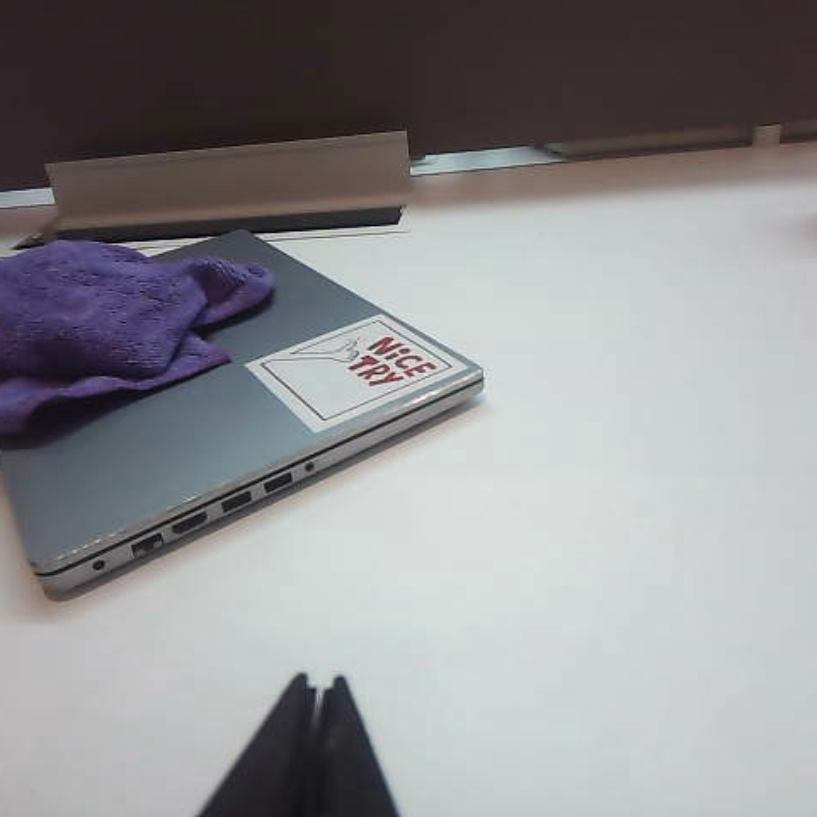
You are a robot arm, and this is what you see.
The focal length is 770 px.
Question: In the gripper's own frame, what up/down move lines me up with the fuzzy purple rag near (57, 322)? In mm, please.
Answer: 98 mm down

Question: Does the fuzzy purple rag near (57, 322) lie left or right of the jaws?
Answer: Left

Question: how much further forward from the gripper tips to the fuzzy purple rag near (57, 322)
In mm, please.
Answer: Around 314 mm

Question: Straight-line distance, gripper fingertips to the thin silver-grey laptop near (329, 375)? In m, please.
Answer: Around 0.325 m

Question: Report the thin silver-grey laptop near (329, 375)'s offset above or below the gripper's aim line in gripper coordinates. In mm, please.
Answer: 121 mm down

